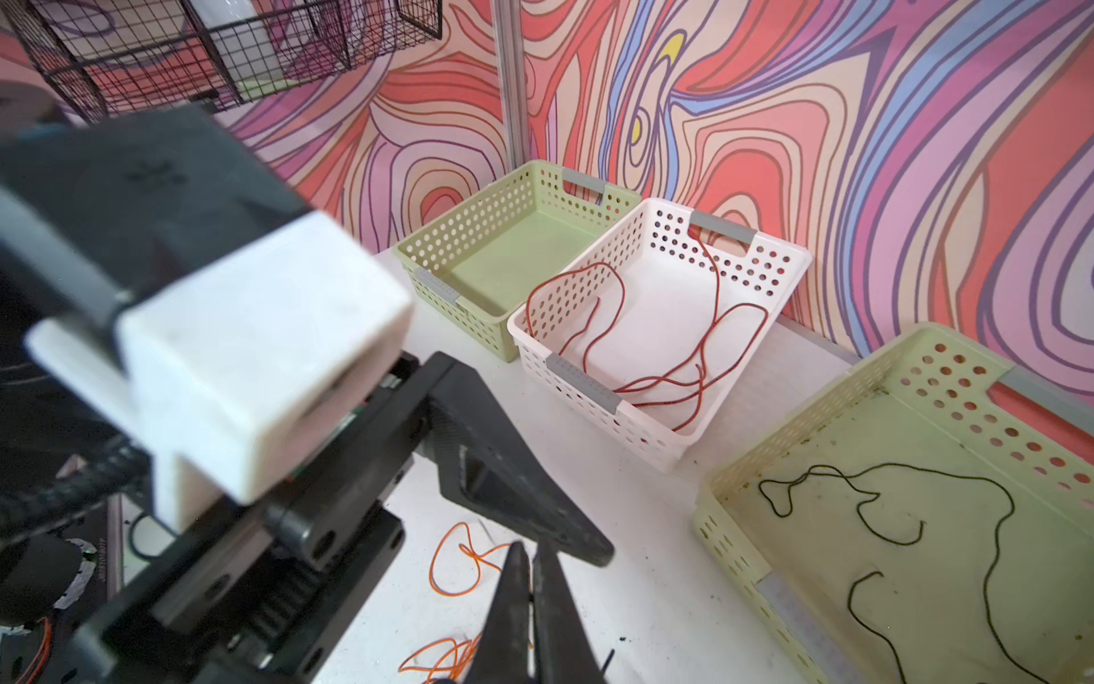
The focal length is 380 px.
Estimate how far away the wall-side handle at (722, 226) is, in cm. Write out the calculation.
Real size: about 7.8 cm
Endpoints: (690, 215), (752, 237)
Size in pixels = sqrt((752 - 690)^2 + (237 - 215)^2) = 66 px
Distance from the camera = focal length * real size / size in pixels = 380 * 7.8 / 66 = 44.9 cm
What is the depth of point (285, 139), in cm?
55.1
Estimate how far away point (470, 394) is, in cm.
13.2
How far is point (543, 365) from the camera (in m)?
0.41
